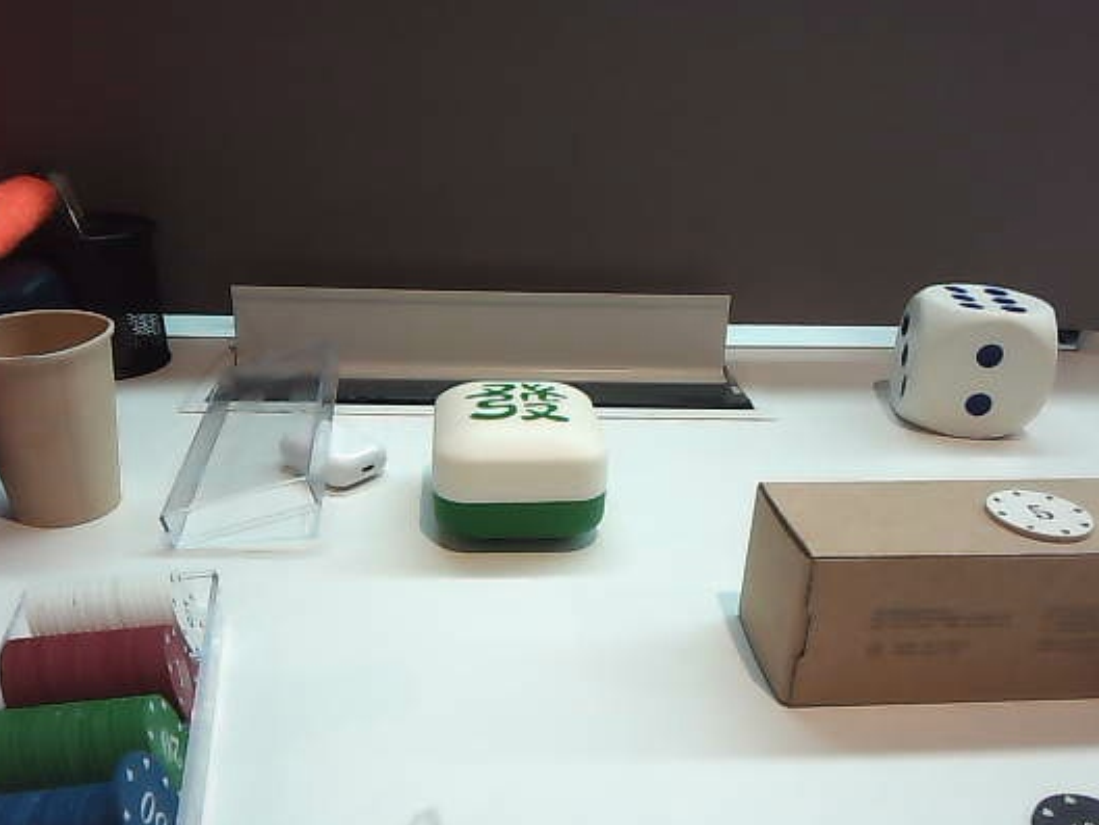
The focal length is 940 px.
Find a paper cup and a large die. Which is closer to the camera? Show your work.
Paper cup: at (36, 368), depth ≈ 43.5 cm
Large die: at (977, 343), depth ≈ 58.5 cm
Depths: 43.5 < 58.5
Closer: paper cup
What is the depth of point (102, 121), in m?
0.67
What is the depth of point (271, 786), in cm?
32.5
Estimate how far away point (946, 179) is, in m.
0.71
